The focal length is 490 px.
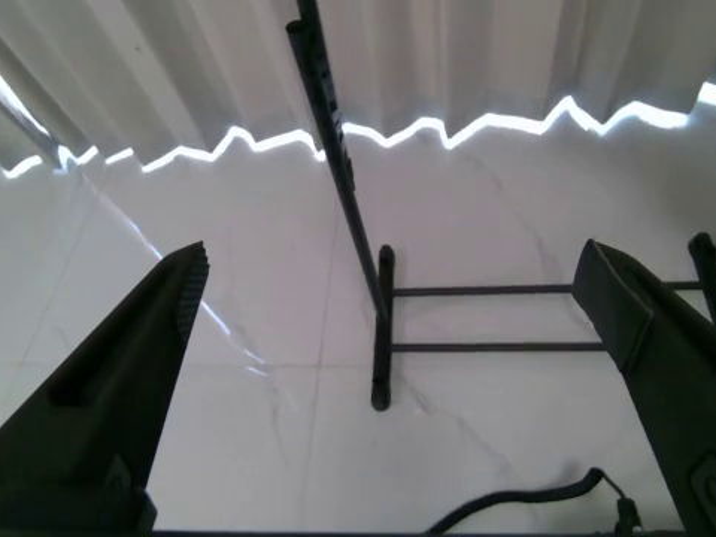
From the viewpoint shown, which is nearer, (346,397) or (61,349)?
(346,397)

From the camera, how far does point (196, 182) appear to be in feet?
4.65

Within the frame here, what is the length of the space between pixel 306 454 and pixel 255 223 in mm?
625

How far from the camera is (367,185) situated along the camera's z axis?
4.364 feet

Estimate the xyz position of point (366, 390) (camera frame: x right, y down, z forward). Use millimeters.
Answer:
(17, 264, 1051)

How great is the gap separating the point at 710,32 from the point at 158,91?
1.29 meters

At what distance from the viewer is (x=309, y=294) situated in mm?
1193

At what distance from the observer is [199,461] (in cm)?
102.7

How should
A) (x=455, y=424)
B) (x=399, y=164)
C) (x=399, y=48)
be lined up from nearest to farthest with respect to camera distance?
(x=455, y=424)
(x=399, y=48)
(x=399, y=164)

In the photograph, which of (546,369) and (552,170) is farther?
(552,170)

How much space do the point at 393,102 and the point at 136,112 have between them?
693mm

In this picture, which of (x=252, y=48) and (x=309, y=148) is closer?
(x=252, y=48)

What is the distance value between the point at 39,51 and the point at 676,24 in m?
1.48

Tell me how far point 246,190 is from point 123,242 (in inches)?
14.90

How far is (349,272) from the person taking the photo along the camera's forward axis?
120.6 cm

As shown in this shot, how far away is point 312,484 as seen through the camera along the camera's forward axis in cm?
96.9

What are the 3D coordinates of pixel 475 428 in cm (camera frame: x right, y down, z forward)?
(23.5, 32.4, 97.8)

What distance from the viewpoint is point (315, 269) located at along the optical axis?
4.016ft

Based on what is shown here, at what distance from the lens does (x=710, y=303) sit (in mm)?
1016

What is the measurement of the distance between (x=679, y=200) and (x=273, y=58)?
3.391 ft

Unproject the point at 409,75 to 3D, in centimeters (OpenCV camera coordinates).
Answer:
(12.9, -48.6, 122.2)

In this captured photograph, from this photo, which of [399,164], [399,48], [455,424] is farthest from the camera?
[399,164]

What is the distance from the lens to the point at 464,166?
4.312 feet
